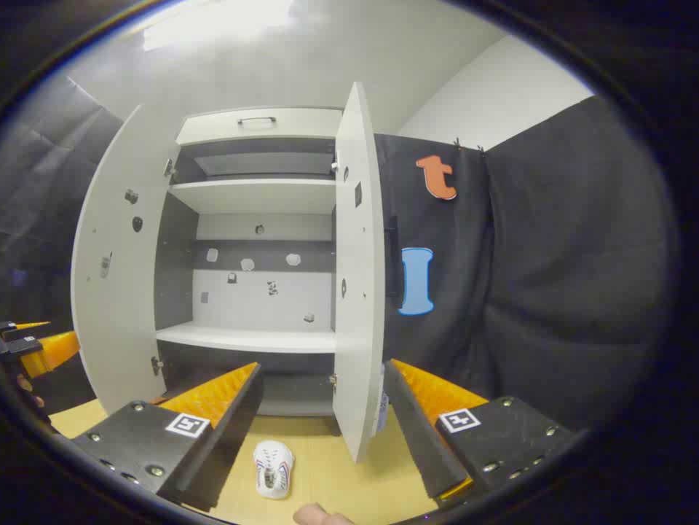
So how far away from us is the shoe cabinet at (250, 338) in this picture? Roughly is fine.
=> 528 millimeters.
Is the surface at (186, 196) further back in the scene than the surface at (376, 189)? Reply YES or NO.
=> YES.
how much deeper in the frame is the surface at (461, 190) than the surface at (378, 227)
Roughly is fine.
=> 734 millimeters.
